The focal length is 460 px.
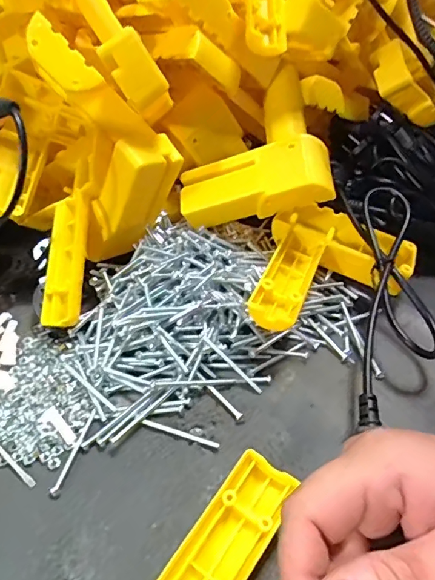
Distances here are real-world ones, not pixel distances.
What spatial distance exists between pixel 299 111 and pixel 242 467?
0.897ft

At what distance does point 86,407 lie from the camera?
302mm

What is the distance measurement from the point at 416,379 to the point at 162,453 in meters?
0.190

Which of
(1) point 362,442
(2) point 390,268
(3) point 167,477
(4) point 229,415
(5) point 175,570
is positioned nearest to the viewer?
(1) point 362,442

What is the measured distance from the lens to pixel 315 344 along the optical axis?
35.2cm

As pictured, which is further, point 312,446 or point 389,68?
point 389,68

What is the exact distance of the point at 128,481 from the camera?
270mm

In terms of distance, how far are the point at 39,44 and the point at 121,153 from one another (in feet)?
0.316

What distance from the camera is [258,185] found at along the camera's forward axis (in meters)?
0.335

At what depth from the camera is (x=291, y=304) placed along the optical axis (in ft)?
1.039

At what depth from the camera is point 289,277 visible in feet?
1.142

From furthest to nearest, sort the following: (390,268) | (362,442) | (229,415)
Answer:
(390,268) > (229,415) > (362,442)

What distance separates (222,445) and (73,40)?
34.2 cm

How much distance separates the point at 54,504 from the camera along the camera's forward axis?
0.263 meters

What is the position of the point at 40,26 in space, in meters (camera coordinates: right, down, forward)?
(-0.121, -0.179, 0.316)

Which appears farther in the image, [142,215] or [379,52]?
[379,52]

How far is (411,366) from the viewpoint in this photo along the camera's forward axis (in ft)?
1.123

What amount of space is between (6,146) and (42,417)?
0.225 metres

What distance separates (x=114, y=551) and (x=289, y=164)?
26.9 centimetres

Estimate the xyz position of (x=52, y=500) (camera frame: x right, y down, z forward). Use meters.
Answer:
(-0.094, 0.120, 0.264)

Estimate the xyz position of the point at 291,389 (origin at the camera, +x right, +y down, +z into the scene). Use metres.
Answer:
(0.051, 0.069, 0.322)

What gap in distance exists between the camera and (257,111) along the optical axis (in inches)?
15.32

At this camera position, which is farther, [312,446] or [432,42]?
[432,42]
